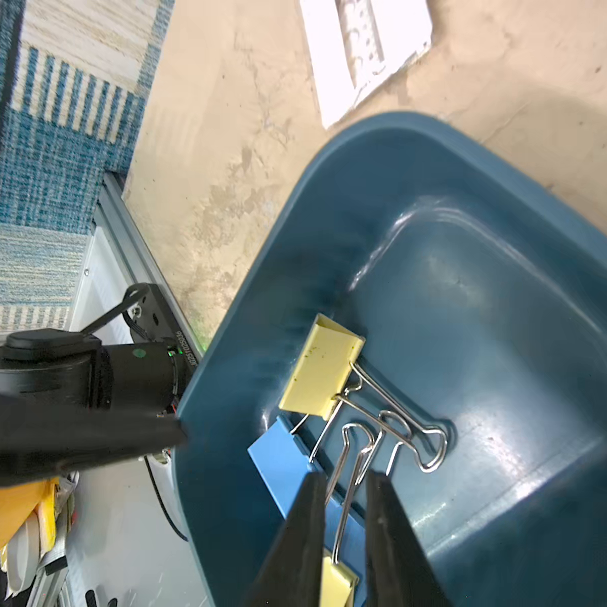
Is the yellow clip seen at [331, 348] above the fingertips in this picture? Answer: yes
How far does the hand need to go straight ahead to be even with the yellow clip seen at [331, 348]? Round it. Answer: 0.10 m
